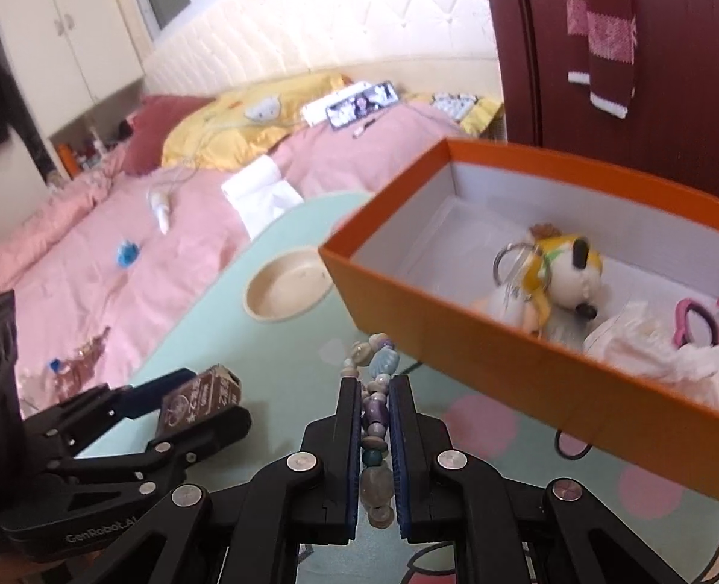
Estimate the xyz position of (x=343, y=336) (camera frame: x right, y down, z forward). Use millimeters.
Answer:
(-10, 28, 231)

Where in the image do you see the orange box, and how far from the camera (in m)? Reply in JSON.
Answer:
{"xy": [554, 365], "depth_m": 0.114}

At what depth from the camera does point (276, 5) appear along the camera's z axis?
2.560ft

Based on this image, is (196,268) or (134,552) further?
(196,268)

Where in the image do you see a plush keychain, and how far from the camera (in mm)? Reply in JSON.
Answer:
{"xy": [560, 269], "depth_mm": 157}

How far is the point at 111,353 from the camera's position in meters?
0.432

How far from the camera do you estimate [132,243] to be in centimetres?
63.5

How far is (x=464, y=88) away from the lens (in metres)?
0.669

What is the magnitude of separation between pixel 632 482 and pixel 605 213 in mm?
149

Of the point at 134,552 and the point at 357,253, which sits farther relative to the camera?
the point at 357,253

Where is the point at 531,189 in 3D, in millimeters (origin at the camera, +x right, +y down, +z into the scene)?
(108, -65, 211)

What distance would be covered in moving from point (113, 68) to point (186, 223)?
1.542 m

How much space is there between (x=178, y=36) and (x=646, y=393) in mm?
1728

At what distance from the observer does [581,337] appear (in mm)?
150

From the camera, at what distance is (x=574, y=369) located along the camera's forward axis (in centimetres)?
10.8

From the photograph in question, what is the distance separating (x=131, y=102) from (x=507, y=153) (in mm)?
2201

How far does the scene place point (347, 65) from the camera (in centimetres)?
81.0

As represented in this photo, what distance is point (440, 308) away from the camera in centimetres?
14.0

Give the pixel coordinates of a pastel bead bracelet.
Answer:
(373,365)

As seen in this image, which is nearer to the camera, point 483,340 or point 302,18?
point 483,340
